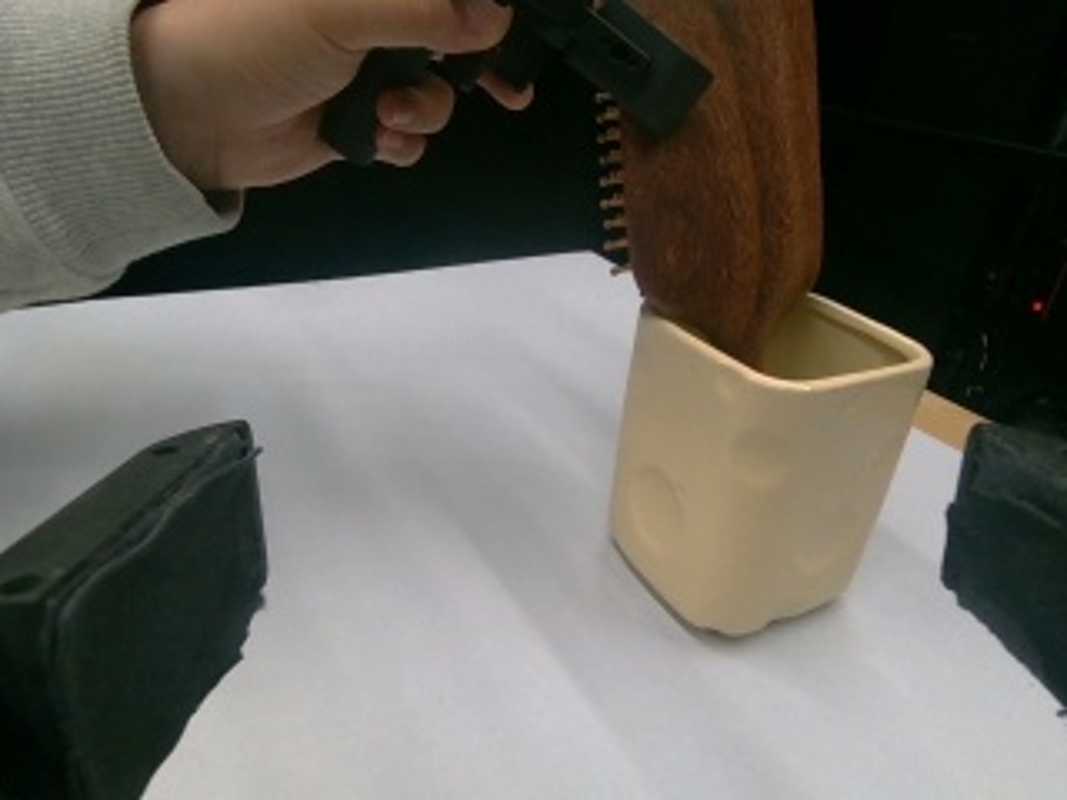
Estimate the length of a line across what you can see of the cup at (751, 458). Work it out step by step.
Physical size ≈ 9.6 cm
Edge pixels: (626, 414), (880, 505)
Size in pixels = √((880 - 626)² + (505 - 414)²) = 270 px
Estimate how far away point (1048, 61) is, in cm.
128.0
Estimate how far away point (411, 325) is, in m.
0.51
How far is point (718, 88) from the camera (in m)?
0.22
